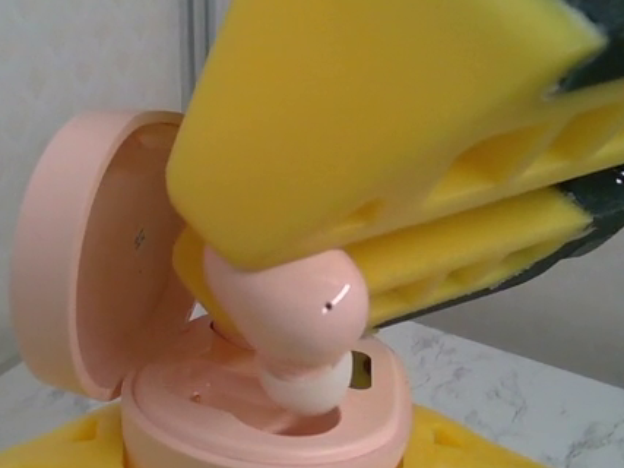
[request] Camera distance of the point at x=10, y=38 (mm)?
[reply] About 498 mm
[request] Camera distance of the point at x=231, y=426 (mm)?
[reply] About 64 mm
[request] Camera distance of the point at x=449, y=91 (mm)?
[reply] About 49 mm
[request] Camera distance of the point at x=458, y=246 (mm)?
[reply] About 78 mm
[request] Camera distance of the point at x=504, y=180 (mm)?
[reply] About 63 mm
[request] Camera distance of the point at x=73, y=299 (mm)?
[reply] About 61 mm
